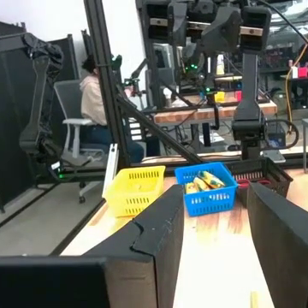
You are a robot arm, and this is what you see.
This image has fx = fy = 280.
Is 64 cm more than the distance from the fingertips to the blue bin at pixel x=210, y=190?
yes
